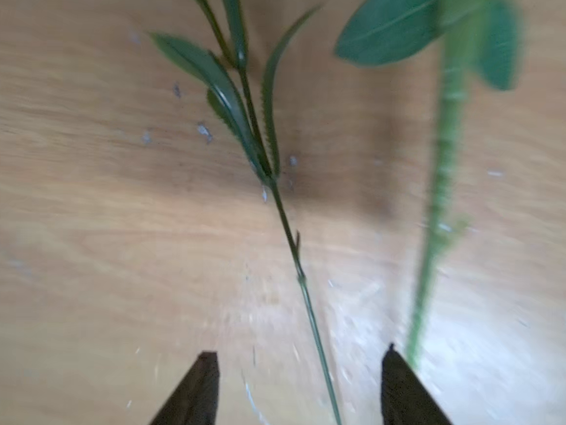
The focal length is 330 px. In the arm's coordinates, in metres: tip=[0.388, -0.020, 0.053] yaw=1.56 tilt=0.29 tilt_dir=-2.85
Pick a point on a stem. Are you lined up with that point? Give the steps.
Stem: at (292, 243)
Where the gripper would land: (302, 286)
Offset right in the image ≈ -0.004 m
Offset up in the image ≈ 0.018 m
Image right, in the arm's axes = (cos(yaw), sin(yaw)) = (cos(1.56), sin(1.56)) = (0.011, 1.000)
Image up, in the arm's axes = (-sin(yaw), cos(yaw)) = (-1.000, 0.011)
Move = offset right × image right + offset up × image up = -0.004 × (0.011, 1.000) + 0.018 × (-1.000, 0.011) = (-0.018, -0.004) m
New position = tip + move = (0.388, -0.020) + (-0.018, -0.004) = (0.370, -0.024) m
Distance to move = √((-0.018)² + (-0.004)²) = 0.018 m
Lined up (within 0.02 m)? 0.018 < 0.02, so yes
